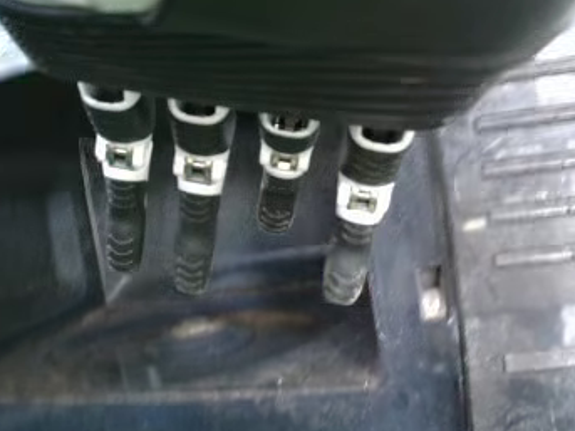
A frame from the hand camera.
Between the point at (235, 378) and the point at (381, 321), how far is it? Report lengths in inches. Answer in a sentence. A straight line from the point at (381, 321) to the point at (235, 378) would be 3.6 in long.
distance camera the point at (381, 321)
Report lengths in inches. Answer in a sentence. The camera is separated from the point at (381, 321) by 11.4 in.
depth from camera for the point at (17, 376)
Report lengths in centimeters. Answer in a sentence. Along the camera's viewing axis, the point at (17, 376) is 38.0 cm out.
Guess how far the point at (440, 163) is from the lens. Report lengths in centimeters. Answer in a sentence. Along the camera's viewing axis, the point at (440, 163) is 25.2 cm out.
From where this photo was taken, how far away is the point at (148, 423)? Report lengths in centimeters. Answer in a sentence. In camera coordinates, the point at (148, 423) has a depth of 31.8 cm.
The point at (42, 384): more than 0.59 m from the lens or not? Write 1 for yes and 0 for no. 0
